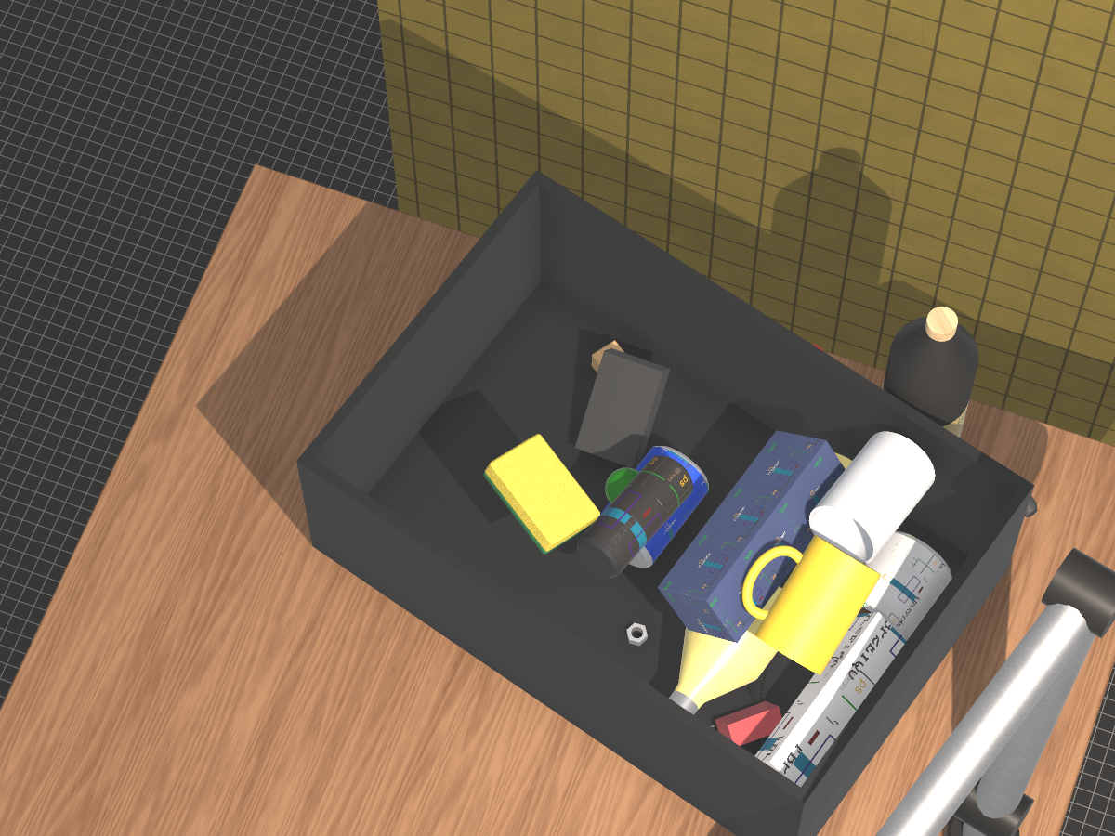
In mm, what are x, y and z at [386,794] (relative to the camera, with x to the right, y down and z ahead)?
(-172, 379, 3334)

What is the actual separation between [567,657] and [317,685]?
31.6cm

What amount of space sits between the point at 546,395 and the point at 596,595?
0.769 ft

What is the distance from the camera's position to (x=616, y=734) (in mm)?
3298

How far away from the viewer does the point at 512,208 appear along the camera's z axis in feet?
11.034

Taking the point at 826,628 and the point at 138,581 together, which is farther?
the point at 138,581

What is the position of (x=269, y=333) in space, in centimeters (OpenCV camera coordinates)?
(-30.8, -9.0, 355.0)

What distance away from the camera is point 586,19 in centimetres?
383.4

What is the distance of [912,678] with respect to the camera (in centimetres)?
326.8

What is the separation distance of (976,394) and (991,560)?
1058 millimetres

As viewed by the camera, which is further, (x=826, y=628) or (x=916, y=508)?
(x=916, y=508)

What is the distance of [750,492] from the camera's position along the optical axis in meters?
3.279

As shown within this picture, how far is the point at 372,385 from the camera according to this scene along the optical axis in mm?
3281

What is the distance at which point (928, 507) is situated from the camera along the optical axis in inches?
133.99

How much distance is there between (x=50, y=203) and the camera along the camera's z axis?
466.8 centimetres

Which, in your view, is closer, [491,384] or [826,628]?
[826,628]

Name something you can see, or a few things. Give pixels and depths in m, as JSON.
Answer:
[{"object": "box", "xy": [832, 698], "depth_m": 3.240}, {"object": "block", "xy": [750, 723], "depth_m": 3.313}]

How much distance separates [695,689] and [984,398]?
1.156 meters
